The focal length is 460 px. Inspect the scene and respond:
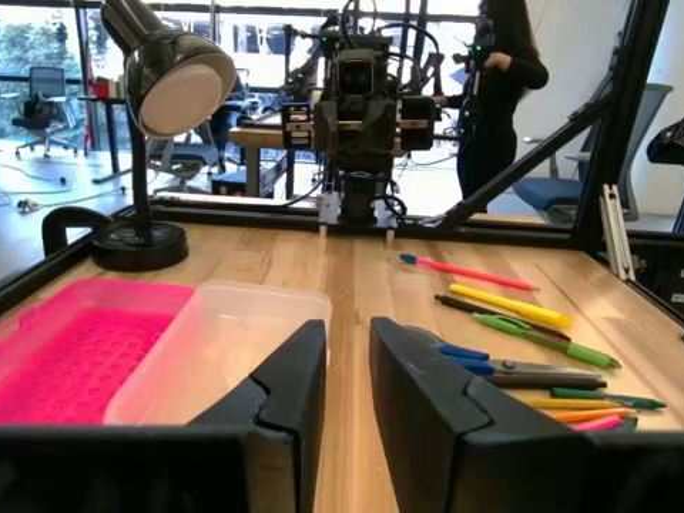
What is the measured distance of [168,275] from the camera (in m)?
0.560

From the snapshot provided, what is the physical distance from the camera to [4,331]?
36.5 cm

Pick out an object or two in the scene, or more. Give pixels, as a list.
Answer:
- supply box (134,355)

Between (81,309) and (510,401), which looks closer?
(510,401)

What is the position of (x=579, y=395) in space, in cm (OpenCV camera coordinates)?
(19.8, 11.7, 39.8)

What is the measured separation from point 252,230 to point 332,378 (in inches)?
15.87

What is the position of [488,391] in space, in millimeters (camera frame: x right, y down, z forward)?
(22, 20, 71)

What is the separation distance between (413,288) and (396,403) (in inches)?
19.74

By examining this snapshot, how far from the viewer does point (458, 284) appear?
1.977 feet

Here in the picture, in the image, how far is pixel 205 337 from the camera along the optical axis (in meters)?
0.426

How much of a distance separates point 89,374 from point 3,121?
16.916 feet

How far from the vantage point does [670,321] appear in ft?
1.800

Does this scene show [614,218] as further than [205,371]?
Yes

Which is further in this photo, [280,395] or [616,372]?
[616,372]

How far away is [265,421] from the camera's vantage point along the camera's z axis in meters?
0.060

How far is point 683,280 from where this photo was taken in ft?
2.530

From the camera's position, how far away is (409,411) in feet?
0.249

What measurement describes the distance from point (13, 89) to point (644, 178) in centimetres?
585.6
